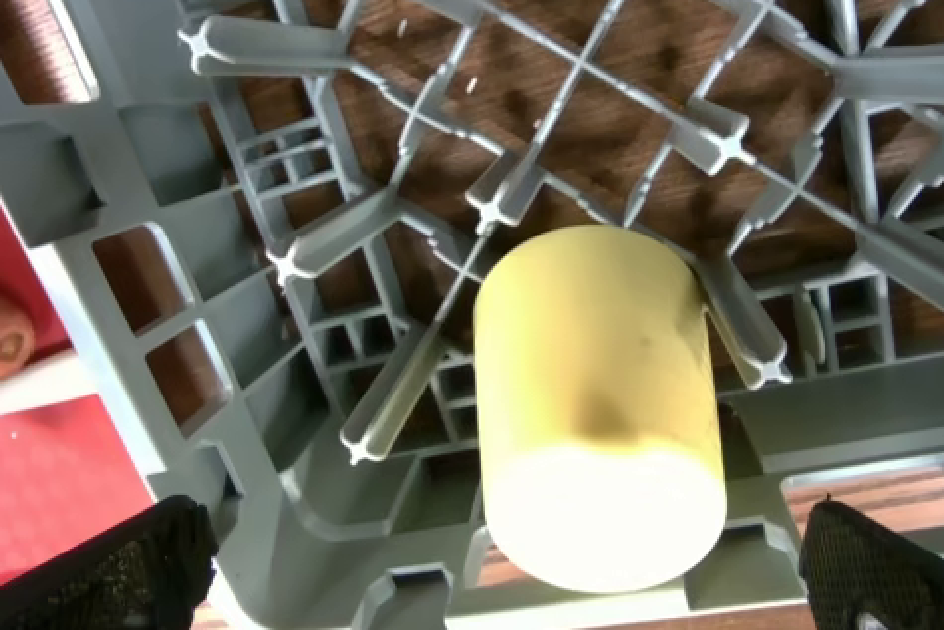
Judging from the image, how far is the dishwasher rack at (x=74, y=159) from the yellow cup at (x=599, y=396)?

Around 152 millimetres, point to point.

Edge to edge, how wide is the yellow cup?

Close to 60 millimetres.

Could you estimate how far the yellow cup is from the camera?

148 millimetres from the camera.

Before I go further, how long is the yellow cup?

Roughly 95 millimetres.

